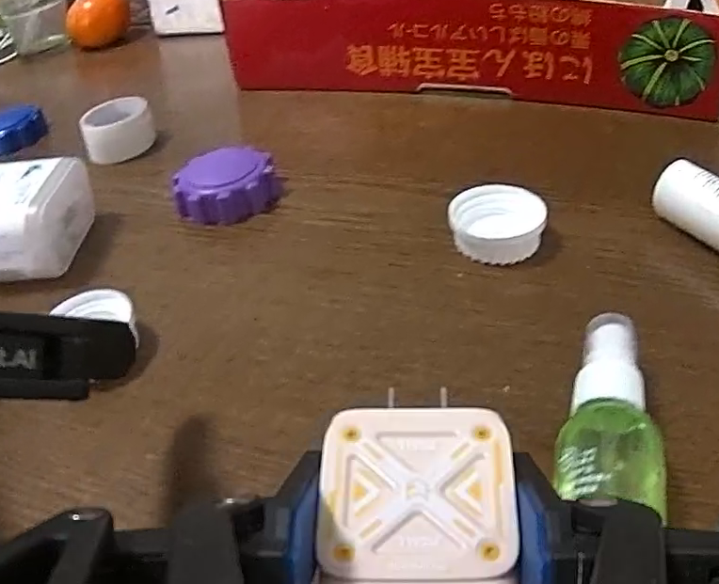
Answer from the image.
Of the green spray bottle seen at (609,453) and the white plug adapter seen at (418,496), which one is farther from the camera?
The green spray bottle
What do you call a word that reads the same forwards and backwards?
A palindrome
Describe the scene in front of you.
You are looking across a brown wooden table with several small items scattered on it, including plastic caps and a small bottle of green liquid. Your gripper is holding a pale, square plug adapter at the bottom of the view. A red box with Asian writing lies at the back, and a round orange object sits near the far left corner.
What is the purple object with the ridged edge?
A plastic cap
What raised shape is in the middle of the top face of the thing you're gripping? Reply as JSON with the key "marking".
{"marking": "X shape"}
